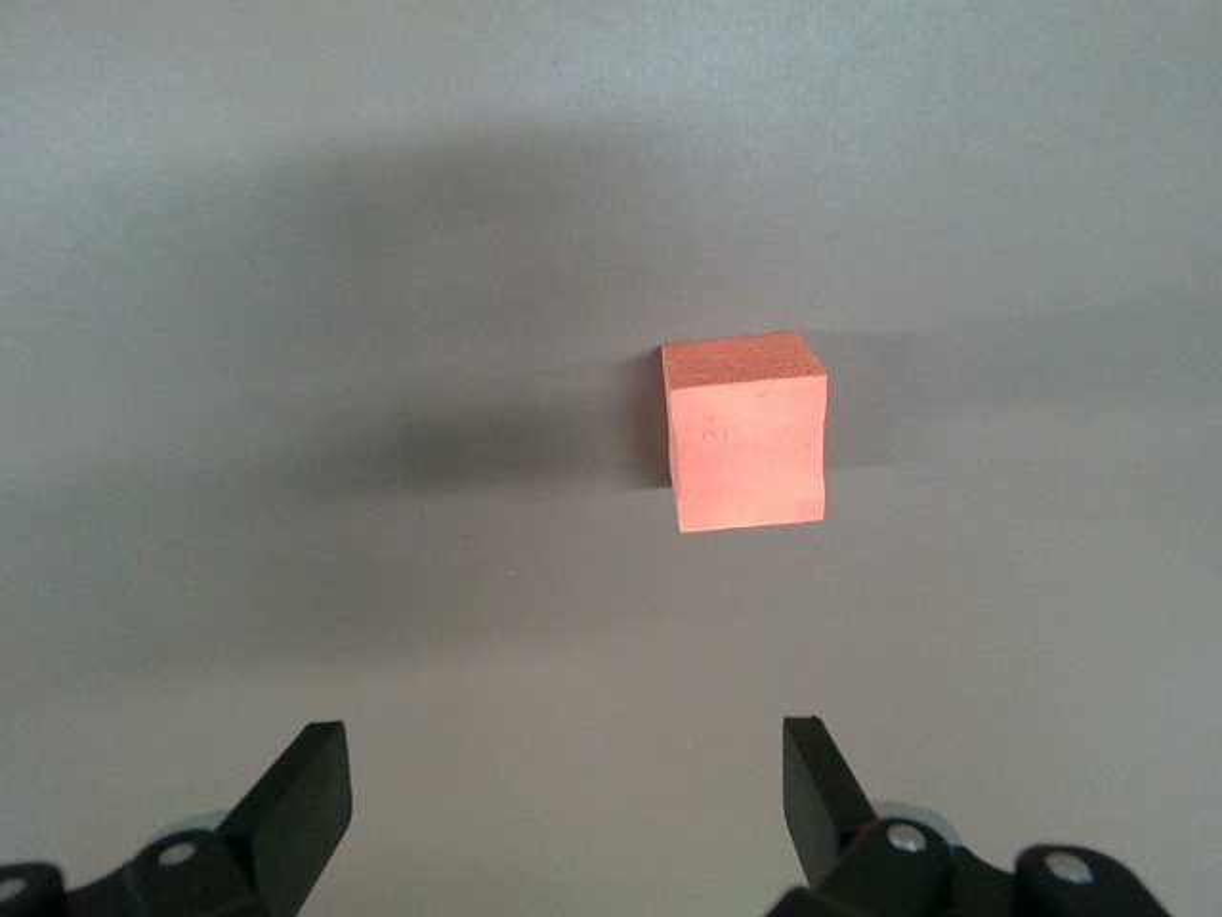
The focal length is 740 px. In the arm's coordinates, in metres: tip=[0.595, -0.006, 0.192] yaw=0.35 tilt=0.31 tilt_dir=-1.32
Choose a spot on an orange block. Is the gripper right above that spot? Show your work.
Orange block: at (745, 396)
Going straight down, the gripper lands at: (602, 411)
Gap right in the picture: about 0.057 m
Gap up in the picture: about 0.028 m
Picture right, in the arm's axes = (cos(yaw), sin(yaw)) = (cos(0.35), sin(0.35)) = (0.939, 0.343)
Picture up, in the arm's axes = (-sin(yaw), cos(yaw)) = (-0.343, 0.939)
Move = gap right * picture right + gap up * picture up = 0.057 * (0.939, 0.343) + 0.028 * (-0.343, 0.939) = (0.044, 0.046) m
Target = tip + move = (0.595, -0.006) + (0.044, 0.046) = (0.639, 0.040) m
Distance to move = sqrt(0.044^2 + 0.046^2) = 0.064 m
Lined up (within 0.02 m)? 0.064 >= 0.02, so no
